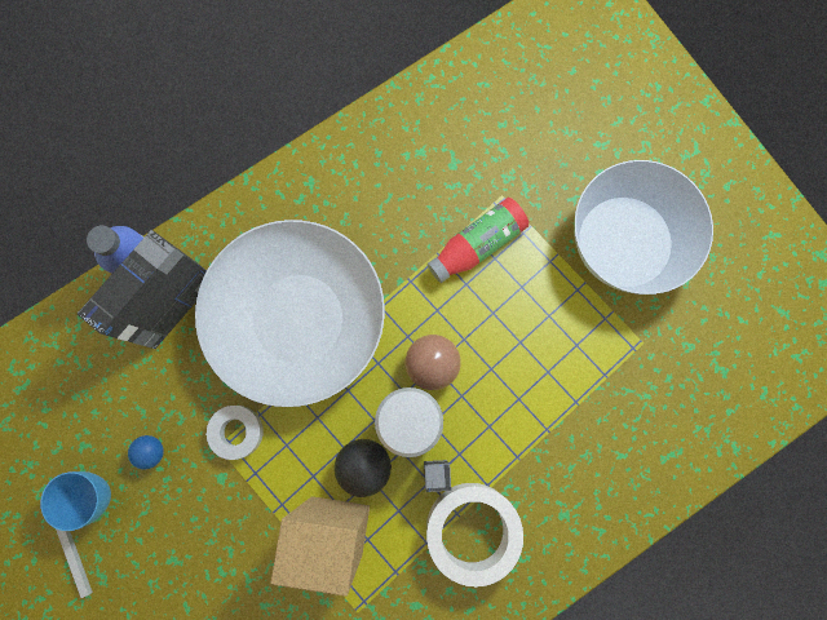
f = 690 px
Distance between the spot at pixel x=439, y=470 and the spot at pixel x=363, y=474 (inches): 3 inches
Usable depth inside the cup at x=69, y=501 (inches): 2 inches
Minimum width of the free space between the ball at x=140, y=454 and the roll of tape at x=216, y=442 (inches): 2 inches
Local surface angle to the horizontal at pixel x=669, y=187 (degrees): 74 degrees
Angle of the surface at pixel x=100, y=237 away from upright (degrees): 90 degrees
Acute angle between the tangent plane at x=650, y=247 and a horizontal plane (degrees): 0 degrees
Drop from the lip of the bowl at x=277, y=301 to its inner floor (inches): 2 inches
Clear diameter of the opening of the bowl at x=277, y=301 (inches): 9 inches
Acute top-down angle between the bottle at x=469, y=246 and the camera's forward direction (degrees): 53 degrees
